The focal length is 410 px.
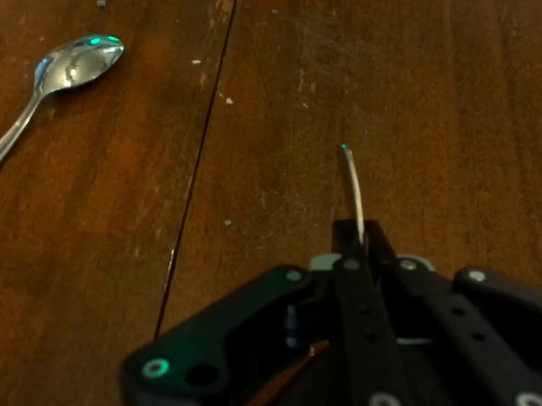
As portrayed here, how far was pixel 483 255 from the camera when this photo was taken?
236 millimetres

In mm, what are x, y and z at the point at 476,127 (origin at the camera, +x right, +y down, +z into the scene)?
(136, -50, 272)

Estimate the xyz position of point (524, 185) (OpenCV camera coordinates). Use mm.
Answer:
(158, -11, 256)

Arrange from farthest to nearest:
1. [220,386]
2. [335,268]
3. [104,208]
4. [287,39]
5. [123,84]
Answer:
[287,39]
[123,84]
[104,208]
[335,268]
[220,386]

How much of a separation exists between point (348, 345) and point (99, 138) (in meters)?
0.222

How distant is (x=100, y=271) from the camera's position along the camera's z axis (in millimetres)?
224

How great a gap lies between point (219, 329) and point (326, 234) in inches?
5.82

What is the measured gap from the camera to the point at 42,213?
236 mm

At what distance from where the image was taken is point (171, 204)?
242 millimetres

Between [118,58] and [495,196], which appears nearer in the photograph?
[495,196]

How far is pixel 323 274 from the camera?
0.131 metres

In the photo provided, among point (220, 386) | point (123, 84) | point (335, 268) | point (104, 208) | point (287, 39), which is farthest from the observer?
point (287, 39)

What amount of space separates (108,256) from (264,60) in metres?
0.165

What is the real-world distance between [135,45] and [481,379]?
0.288m

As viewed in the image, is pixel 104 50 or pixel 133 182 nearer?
pixel 133 182

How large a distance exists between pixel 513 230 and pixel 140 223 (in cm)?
21.7

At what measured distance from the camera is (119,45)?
11.14 inches

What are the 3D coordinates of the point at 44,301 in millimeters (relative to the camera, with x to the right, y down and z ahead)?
(-117, 51, 216)

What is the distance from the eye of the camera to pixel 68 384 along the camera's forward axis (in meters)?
0.201

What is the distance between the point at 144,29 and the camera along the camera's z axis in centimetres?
29.4

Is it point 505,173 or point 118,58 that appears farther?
point 118,58

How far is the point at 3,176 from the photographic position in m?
0.244

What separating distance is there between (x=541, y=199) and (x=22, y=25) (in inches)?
14.23
